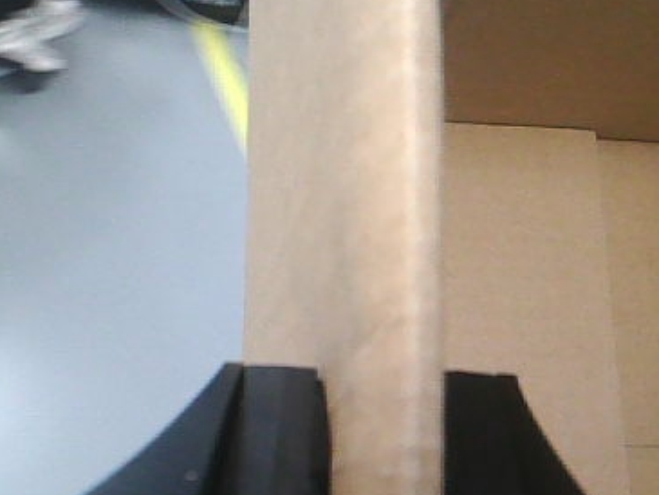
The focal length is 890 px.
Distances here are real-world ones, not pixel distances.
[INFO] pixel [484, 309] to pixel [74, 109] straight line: 109.2 cm
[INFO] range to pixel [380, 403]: 9.1 cm
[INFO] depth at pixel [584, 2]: 28.2 cm
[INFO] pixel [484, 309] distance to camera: 34.3 cm
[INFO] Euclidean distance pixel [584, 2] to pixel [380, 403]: 22.6 cm
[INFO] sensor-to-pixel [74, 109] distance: 131.9 cm
